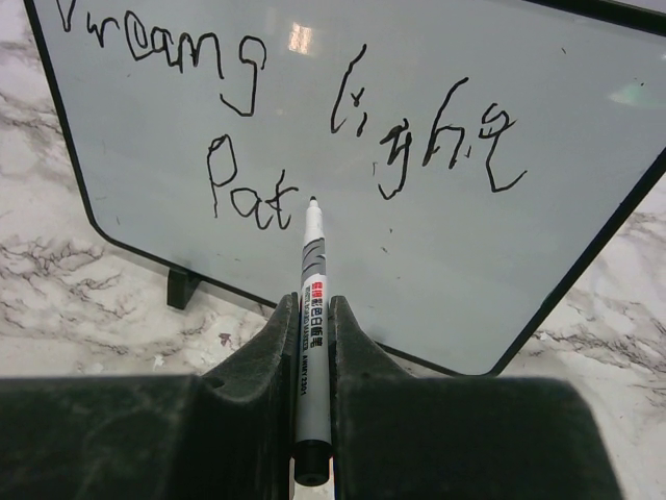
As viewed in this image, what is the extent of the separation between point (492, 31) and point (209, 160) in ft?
0.49

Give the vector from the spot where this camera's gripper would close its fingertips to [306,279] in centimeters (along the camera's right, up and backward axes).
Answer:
(-0.5, 1.0, 0.0)

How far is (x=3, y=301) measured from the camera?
288 mm

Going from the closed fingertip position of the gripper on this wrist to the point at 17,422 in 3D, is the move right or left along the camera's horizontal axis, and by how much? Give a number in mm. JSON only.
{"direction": "left", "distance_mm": 20}

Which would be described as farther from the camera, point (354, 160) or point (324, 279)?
point (354, 160)

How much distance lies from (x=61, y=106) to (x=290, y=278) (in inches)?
6.56

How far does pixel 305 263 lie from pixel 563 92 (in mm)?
114

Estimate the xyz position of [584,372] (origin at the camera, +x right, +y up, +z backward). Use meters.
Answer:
(0.179, -0.086, -0.291)

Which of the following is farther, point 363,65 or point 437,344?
point 437,344

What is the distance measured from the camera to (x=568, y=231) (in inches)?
7.02

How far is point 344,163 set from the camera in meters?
0.19

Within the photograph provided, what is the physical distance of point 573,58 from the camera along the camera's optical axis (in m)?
0.14

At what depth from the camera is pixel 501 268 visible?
0.657ft

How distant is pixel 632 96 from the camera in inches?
5.54

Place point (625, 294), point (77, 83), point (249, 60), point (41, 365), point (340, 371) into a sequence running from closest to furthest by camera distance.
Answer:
point (340, 371)
point (249, 60)
point (77, 83)
point (41, 365)
point (625, 294)

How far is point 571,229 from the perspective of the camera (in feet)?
0.58

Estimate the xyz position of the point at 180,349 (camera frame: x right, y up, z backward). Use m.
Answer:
(-0.107, -0.066, -0.280)

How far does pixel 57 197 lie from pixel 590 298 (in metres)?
0.44

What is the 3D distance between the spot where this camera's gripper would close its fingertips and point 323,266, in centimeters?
1.6

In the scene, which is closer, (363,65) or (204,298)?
(363,65)

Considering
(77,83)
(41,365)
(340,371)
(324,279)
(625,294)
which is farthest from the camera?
(625,294)

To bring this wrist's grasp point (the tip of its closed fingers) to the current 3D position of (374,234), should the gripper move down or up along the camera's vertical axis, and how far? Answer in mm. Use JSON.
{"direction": "up", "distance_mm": 29}

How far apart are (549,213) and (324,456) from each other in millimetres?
143

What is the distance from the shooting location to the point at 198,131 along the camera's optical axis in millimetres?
212

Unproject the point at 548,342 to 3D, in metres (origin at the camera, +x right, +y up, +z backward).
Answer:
(0.158, -0.066, -0.301)

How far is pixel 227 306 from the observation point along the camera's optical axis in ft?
0.98

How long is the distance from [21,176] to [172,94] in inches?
9.18
